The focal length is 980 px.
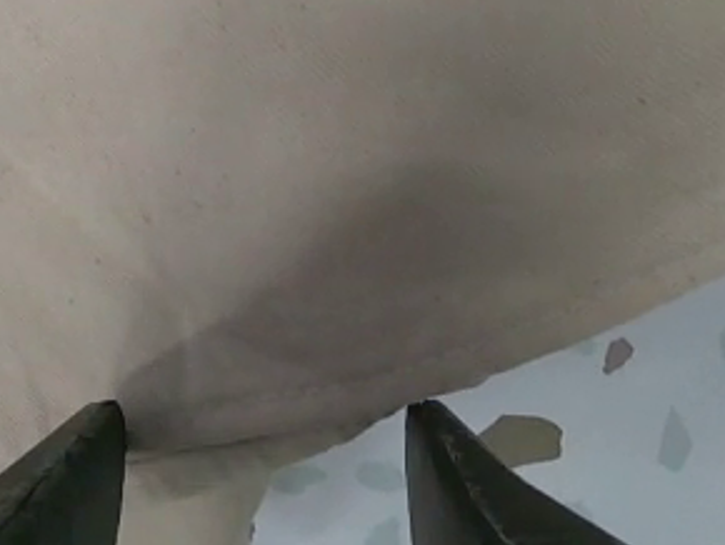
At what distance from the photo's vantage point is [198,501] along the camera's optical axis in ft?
0.518

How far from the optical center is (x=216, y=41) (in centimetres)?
11.9

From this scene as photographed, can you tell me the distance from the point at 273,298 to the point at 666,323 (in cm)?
10.0

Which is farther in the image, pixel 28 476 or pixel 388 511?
pixel 388 511

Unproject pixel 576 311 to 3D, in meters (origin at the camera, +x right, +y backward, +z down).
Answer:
(0.027, -0.126, 0.005)

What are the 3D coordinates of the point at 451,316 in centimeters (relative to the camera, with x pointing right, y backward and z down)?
(1.1, -12.7, 0.6)

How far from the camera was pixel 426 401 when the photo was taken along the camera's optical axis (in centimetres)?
14.0

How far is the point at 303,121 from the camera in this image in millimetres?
119

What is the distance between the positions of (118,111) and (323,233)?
0.104 ft

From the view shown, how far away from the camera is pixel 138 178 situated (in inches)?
5.05

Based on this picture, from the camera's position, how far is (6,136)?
0.442ft

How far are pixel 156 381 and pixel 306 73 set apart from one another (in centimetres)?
5.0

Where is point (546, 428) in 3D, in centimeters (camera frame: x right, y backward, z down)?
(4.0, -21.4, 3.4)

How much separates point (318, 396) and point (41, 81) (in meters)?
0.057

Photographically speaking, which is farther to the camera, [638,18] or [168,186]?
[168,186]

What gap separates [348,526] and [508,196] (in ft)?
0.463

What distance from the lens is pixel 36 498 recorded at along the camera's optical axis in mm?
101

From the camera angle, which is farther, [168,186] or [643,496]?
[643,496]

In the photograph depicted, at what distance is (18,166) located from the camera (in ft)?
0.445

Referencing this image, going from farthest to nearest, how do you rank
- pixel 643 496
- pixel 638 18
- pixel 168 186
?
1. pixel 643 496
2. pixel 168 186
3. pixel 638 18

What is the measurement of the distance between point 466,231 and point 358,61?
0.024 metres

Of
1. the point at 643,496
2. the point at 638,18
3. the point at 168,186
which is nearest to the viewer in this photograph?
the point at 638,18

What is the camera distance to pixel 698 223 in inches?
4.69
